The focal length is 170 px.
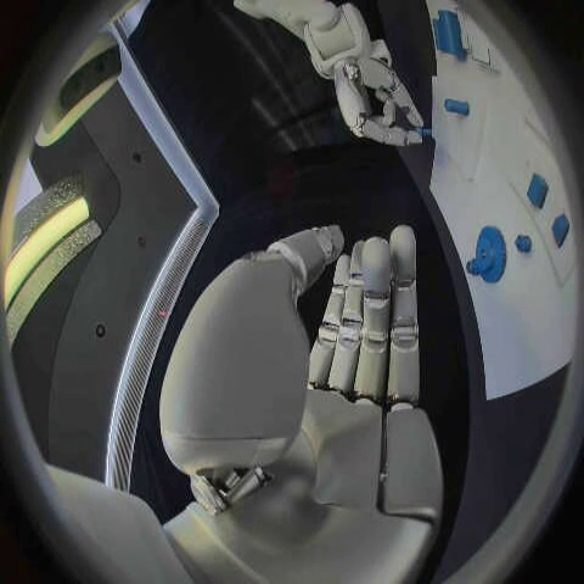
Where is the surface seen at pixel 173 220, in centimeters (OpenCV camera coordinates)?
(-118.4, -55.5, 130.1)

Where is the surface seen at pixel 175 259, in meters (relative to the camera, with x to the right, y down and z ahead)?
(-1.104, -0.239, 1.291)

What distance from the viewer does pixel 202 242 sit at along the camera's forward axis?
145.6cm

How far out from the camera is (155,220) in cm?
116.5

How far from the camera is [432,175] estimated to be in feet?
0.95

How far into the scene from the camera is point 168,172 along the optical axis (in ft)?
3.95

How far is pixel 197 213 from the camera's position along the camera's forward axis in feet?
4.76

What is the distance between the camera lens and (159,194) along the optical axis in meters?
1.17

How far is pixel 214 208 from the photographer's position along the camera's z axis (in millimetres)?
1567

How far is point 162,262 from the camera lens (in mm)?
1239

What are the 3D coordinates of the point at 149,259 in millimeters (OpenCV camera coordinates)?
(-1321, -233, 1142)

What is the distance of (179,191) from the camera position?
132.0 centimetres
